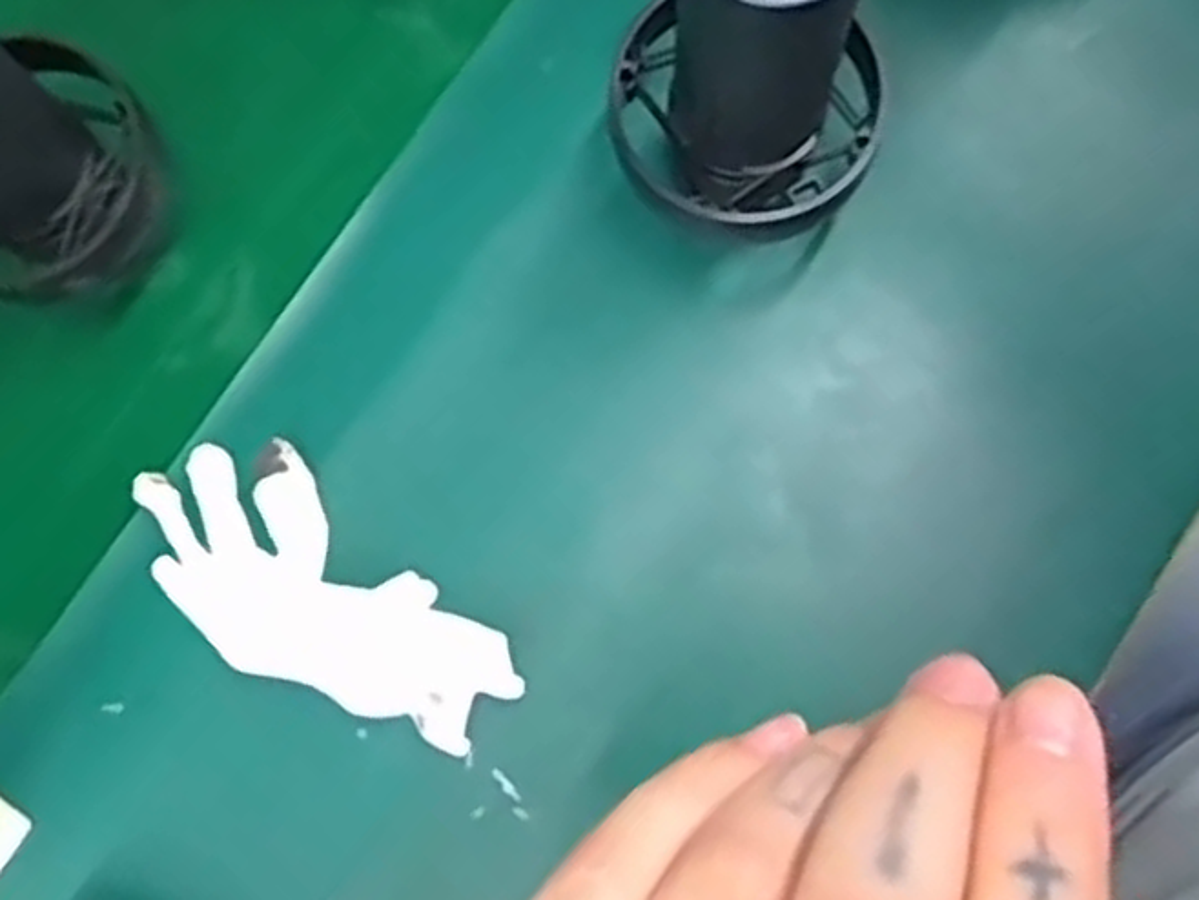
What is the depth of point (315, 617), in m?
0.467
